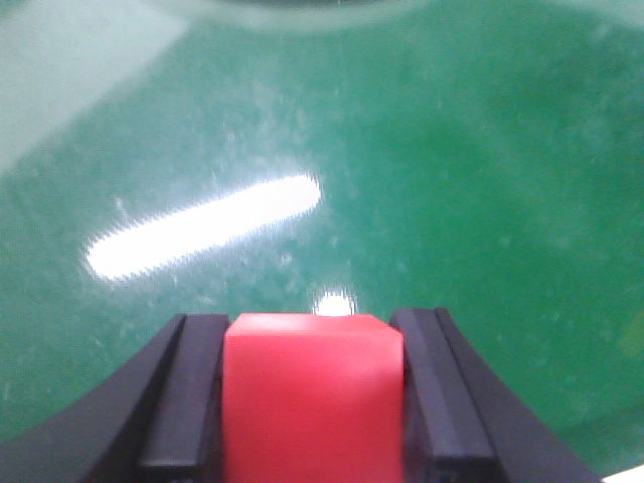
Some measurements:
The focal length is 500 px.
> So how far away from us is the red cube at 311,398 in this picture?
~9.5 cm
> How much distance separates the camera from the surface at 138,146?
~44.1 cm
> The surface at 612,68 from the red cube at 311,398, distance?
~52.4 cm
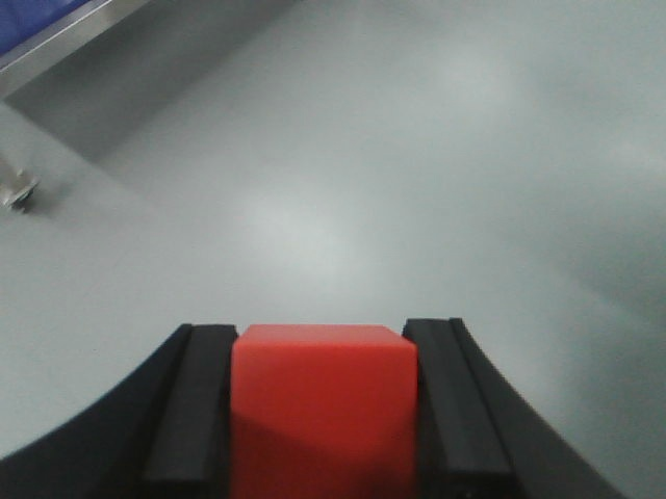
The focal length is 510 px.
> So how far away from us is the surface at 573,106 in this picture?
~151.7 cm
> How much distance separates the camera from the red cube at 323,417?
~9.3 cm
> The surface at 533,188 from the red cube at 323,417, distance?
~138.4 cm
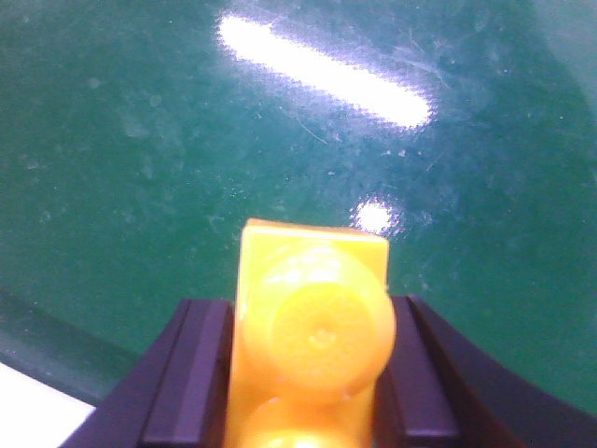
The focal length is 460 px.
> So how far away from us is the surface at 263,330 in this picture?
~8.5 cm
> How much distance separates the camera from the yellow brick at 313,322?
~8.4 cm
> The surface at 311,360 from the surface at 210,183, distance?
~22.7 cm
